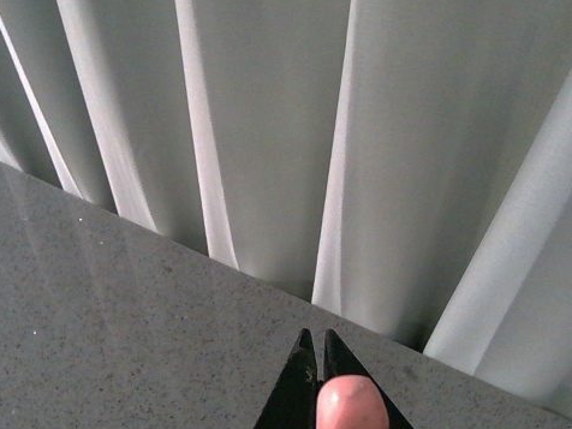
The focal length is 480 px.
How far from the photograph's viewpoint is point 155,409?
0.393 metres

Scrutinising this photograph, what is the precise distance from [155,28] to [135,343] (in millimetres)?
287

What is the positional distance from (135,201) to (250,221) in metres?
0.164

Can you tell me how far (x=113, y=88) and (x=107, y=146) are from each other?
81mm

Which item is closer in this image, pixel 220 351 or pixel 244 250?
pixel 220 351

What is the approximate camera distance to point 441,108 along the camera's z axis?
325 mm

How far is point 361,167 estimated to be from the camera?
1.145 feet

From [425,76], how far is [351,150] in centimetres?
6.8

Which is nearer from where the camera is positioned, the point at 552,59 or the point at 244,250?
the point at 552,59

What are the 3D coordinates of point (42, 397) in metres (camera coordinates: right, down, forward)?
(-0.213, 0.160, 0.400)

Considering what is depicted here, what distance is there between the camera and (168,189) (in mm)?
527

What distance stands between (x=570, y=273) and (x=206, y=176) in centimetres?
30.5

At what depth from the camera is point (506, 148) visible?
1.066ft

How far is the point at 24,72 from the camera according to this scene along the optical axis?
20.11 inches

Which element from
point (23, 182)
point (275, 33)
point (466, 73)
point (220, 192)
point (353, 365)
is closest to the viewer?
point (353, 365)

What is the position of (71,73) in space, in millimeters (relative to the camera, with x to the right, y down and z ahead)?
(-233, -153, 513)

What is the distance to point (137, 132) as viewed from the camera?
0.487 m

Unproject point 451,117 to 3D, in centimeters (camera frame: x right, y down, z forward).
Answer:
(11.2, -6.6, 33.2)

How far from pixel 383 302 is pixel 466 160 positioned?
0.504ft

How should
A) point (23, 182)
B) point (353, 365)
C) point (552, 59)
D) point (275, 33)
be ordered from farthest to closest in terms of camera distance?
point (23, 182)
point (275, 33)
point (552, 59)
point (353, 365)

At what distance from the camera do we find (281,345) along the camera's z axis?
44.5 centimetres

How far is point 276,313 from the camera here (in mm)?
476
